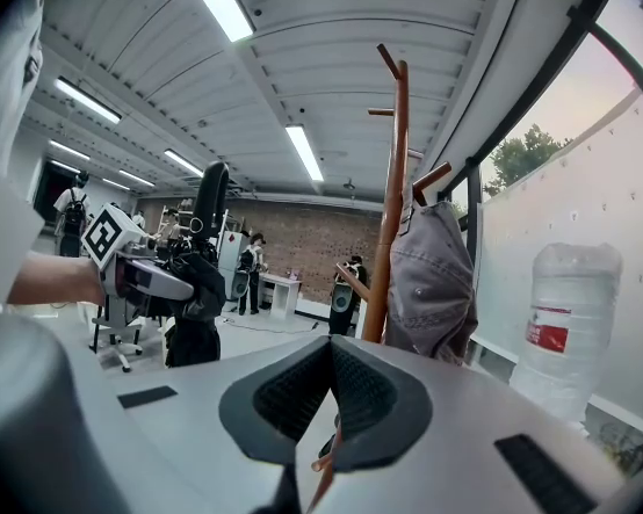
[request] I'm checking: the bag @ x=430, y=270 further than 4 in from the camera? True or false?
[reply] true
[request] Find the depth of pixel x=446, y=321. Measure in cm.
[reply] about 14.0 cm
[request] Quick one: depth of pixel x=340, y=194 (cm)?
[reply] about 376.4 cm
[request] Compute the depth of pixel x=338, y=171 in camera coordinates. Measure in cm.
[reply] about 299.2 cm
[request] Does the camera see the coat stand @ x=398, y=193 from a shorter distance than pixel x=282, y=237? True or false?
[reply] true
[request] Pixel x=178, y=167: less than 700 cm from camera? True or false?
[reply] true
